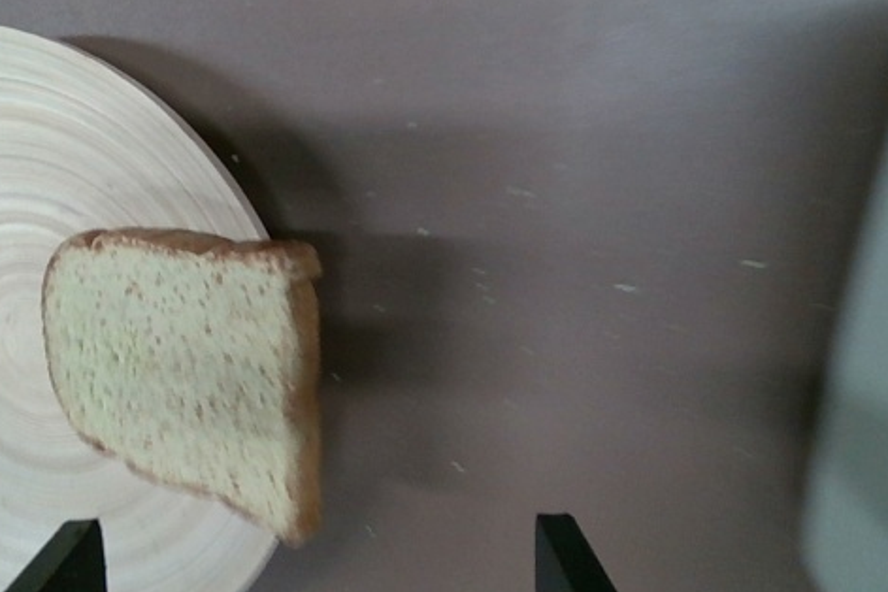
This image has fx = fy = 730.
(1) Work out how far the gripper fingertips are from the toast.
A) 15cm B) 31cm
Solution: A
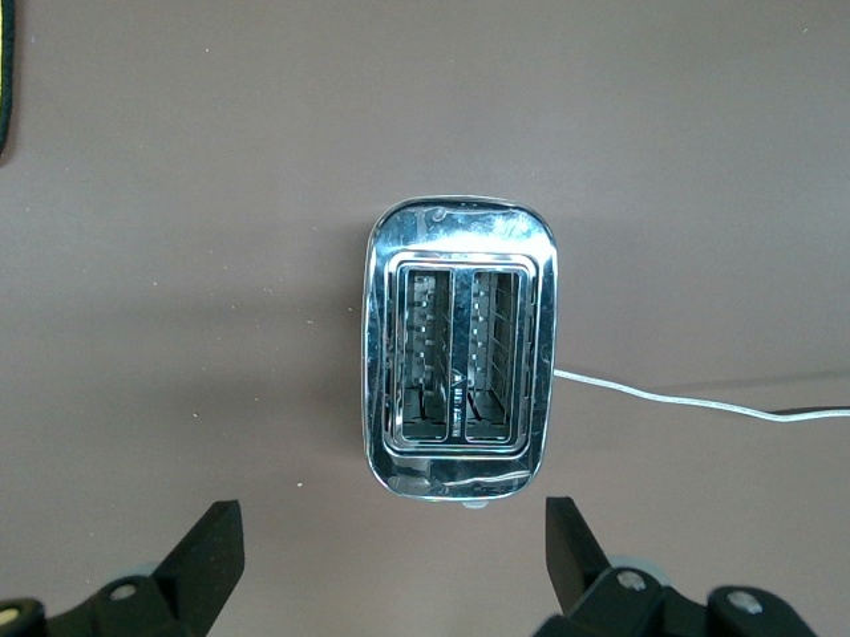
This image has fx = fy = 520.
(2) Work out how far the gripper fingertips are from the toaster.
A) 26cm B) 19cm C) 37cm D) 52cm
Solution: A
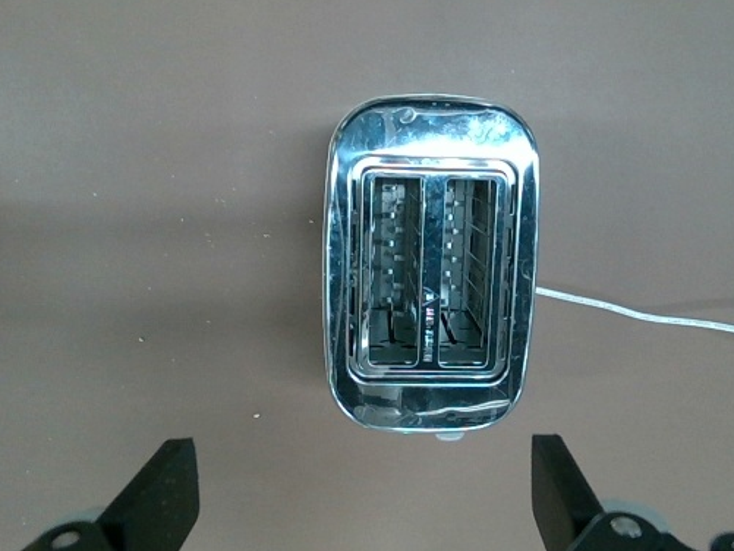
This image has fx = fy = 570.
(3) Work out how far the gripper fingertips are from the toaster.
A) 42cm B) 9cm C) 16cm D) 26cm
Solution: D
